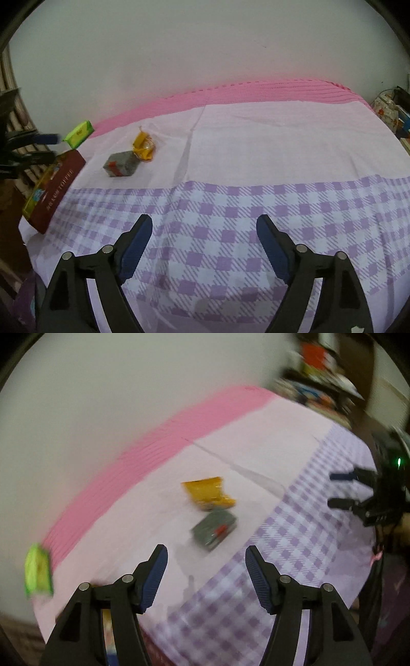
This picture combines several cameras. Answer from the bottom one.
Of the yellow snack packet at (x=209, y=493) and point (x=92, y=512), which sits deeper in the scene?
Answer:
point (x=92, y=512)
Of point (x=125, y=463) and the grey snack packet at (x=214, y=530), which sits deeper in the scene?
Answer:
point (x=125, y=463)
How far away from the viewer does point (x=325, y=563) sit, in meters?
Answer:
0.186 m
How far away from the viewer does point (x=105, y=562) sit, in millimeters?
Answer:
238 mm
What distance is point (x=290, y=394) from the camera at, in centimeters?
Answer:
58.8 cm
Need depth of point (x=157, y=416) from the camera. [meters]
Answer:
0.404 m
